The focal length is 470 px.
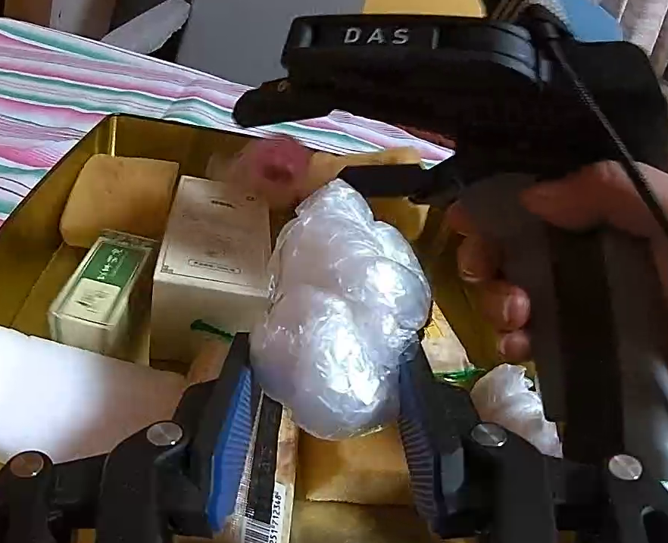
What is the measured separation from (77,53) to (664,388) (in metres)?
0.624

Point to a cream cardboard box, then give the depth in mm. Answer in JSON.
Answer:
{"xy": [215, 261], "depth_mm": 197}

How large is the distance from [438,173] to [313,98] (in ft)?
0.300

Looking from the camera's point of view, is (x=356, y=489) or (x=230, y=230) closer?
(x=356, y=489)

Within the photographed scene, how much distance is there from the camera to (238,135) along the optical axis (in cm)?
30.6

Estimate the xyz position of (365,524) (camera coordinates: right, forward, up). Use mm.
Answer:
(13, 175, -107)

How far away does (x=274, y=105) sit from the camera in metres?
0.190

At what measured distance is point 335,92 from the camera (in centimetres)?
15.9

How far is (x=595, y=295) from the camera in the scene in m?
0.129

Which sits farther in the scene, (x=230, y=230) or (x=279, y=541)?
(x=230, y=230)

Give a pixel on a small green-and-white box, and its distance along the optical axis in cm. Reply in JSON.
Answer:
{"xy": [101, 291], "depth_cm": 18.9}

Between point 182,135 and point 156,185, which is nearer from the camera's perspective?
point 156,185

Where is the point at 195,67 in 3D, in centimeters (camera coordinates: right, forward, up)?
(-31.2, 94.1, 45.4)

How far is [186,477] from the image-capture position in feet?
0.242

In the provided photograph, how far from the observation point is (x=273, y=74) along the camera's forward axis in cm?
96.8

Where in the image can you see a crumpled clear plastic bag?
[344,299]

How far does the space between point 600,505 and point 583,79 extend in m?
0.115

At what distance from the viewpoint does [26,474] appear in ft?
0.208

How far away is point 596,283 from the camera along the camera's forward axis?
13.0 cm

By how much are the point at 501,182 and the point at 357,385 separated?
9.1 cm

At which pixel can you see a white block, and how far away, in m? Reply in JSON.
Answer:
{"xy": [48, 390], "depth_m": 0.153}
